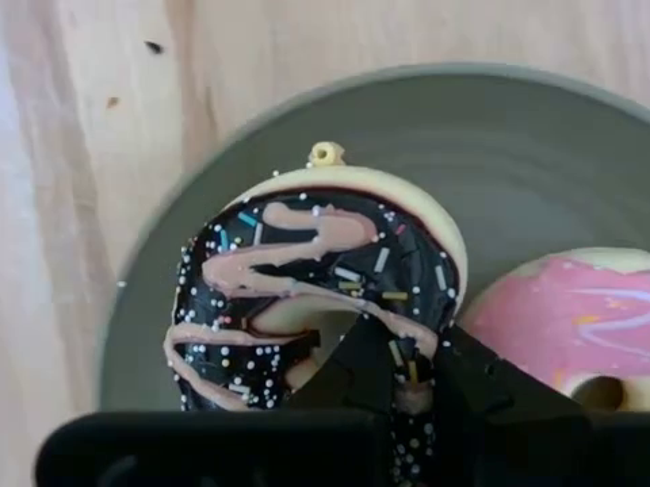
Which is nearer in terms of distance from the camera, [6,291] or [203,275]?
[203,275]

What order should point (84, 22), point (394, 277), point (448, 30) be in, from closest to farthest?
point (394, 277) → point (448, 30) → point (84, 22)

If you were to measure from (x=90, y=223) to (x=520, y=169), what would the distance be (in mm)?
144

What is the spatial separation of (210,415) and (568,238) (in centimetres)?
11.9

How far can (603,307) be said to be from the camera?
0.096m

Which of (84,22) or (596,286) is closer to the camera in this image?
(596,286)

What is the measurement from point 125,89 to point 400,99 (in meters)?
0.092

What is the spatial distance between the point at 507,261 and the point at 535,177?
0.084ft

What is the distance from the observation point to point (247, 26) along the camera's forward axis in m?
0.141

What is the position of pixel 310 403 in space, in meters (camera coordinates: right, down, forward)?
(-0.002, 0.022, 0.059)

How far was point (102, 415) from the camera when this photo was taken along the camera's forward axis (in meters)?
0.037

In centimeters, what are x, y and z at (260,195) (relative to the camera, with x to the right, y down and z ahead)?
(-1.4, -1.1, 9.8)

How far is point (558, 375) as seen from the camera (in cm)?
9.5

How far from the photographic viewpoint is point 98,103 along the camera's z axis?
0.154 metres

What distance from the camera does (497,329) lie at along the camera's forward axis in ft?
0.341

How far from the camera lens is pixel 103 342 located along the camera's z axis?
16.2cm

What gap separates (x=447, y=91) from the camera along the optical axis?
0.129 meters

